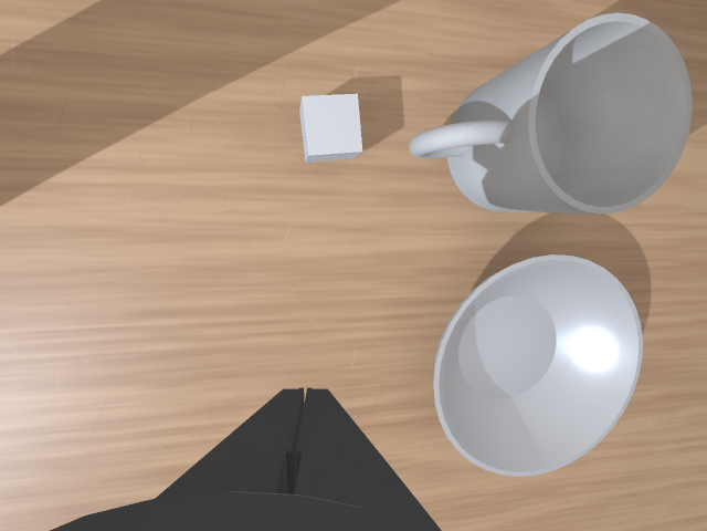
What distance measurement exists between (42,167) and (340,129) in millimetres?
150

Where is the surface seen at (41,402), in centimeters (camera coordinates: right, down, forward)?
(-17.1, 7.5, 19.6)

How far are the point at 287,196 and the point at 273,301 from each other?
0.062 meters

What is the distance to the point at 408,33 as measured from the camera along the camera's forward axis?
201 millimetres

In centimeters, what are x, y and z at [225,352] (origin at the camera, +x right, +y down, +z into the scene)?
(-7.5, 5.1, 21.0)

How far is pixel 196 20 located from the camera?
0.181 metres

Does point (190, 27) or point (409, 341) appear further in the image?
point (409, 341)

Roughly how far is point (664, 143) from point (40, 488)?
1.216 ft

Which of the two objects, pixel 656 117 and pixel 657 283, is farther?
pixel 657 283

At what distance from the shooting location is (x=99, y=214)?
187 millimetres

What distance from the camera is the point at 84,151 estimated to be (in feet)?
0.593

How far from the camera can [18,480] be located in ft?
0.657

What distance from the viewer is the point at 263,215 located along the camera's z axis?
20.2 cm

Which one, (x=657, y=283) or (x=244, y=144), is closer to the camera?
(x=244, y=144)

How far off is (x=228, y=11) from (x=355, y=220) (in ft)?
0.411

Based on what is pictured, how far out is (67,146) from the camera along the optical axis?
17.9cm

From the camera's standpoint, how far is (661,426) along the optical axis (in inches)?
11.15
